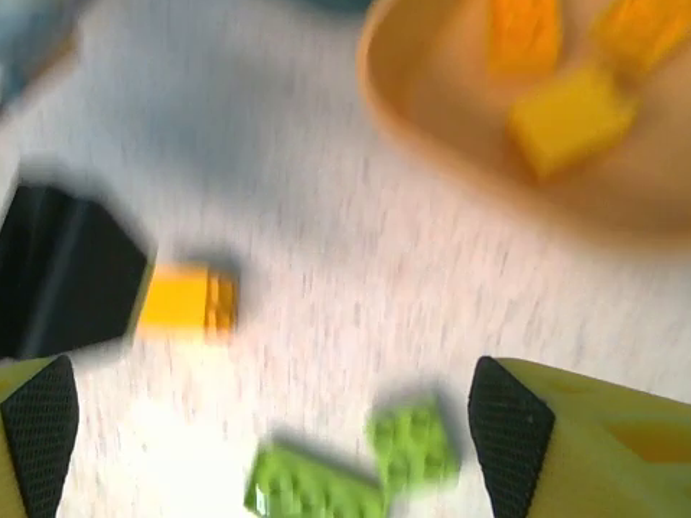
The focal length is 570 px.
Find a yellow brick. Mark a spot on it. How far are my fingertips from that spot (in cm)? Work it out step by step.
Where the fingertips would meet: at (273, 387), depth ≈ 9.3 cm
Yellow brick: at (574, 117), depth ≈ 23.6 cm
Ahead = object depth - fingertip depth = 23.6 - 9.3 = 14.3 cm
Right of the fingertips ≈ 12.9 cm
Down from the fingertips ≈ -6.0 cm
Distance = sqrt(ahead^2 + right^2 + down^2) = sqrt(14.3^2 + 12.9^2 + (-6.0)^2) = 20.2 cm
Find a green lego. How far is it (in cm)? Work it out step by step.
Pixel: (293, 485)
Edge pixels: (250, 480), (367, 480)
Apparent span = 367 - 250 = 117 px
Physical span ≈ 5.5 cm
Depth = focal length * physical span / apparent span = 570 * 5.5 / 117 = 26.8 cm
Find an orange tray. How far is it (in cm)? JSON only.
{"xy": [652, 194], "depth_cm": 24.5}
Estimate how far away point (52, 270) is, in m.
0.167
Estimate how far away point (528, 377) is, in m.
0.079
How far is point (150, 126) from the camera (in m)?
0.359
